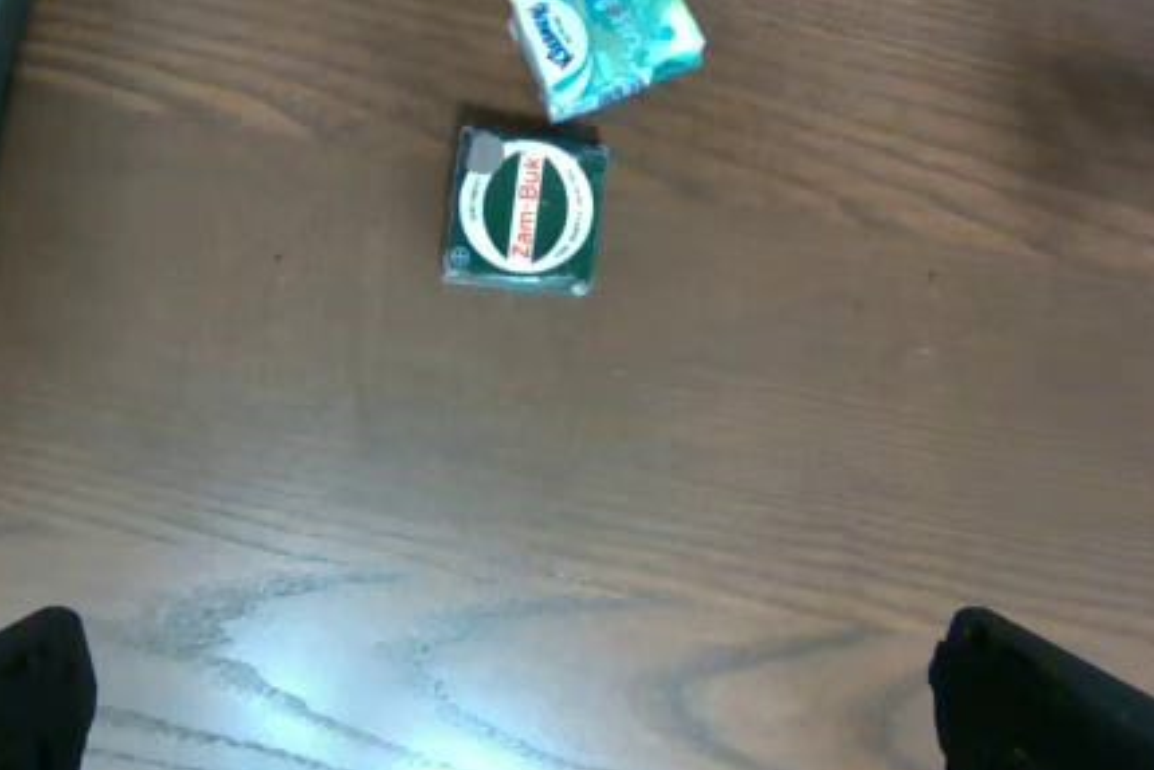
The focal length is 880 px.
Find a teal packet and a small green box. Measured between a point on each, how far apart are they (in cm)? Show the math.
Teal packet: pixel (602, 28), depth ≈ 35.8 cm
Small green box: pixel (532, 178), depth ≈ 36.3 cm
Gap in the image plane ≈ 6.8 cm
Depth gap = 36.3 − 35.8 = 0.5 cm
Distance = √(gap in the image plane² + depth gap²) = √(6.8² + 0.5²) = 6.8 cm
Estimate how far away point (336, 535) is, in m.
0.37
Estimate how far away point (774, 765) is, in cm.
38.0
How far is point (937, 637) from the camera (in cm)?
39.1
